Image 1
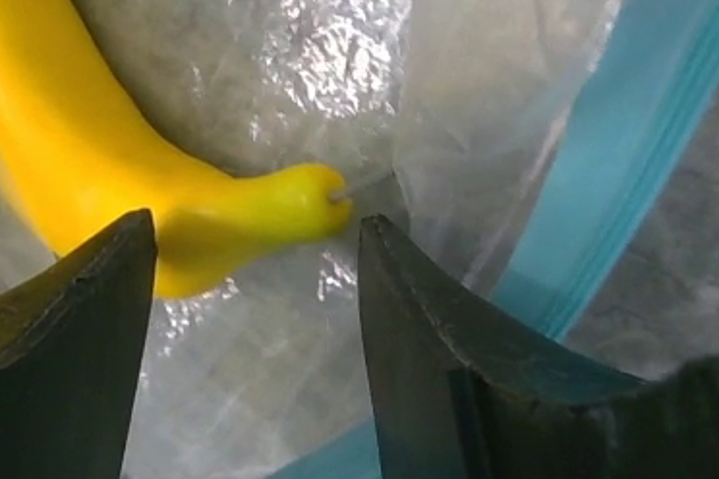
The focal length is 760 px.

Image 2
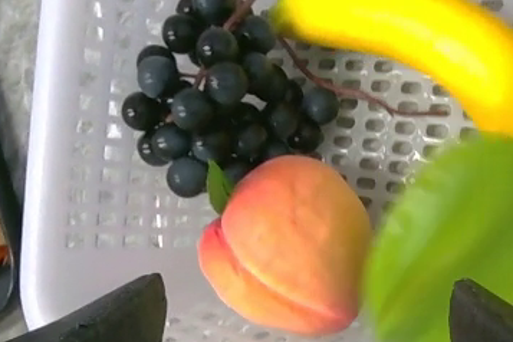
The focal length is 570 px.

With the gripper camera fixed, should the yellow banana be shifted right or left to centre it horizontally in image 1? right
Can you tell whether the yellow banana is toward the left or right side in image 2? right
